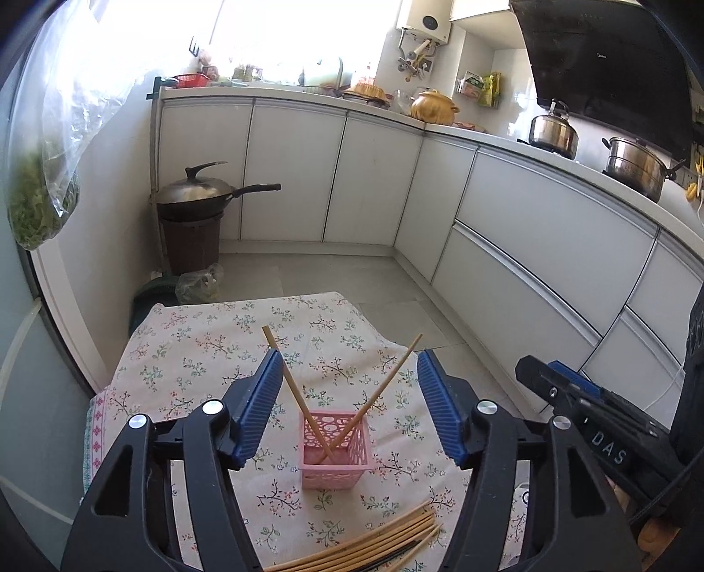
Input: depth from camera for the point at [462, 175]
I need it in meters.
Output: 0.958 meters or so.
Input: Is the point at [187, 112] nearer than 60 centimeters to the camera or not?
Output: no
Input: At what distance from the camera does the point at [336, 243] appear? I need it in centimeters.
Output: It's roughly 138.8 centimeters from the lens.
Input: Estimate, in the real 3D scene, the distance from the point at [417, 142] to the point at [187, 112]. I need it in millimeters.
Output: About 1060 millimeters, straight-line.
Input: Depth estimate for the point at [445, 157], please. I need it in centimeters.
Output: That's 104.3 centimeters.
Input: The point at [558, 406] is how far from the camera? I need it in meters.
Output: Around 0.104 meters.
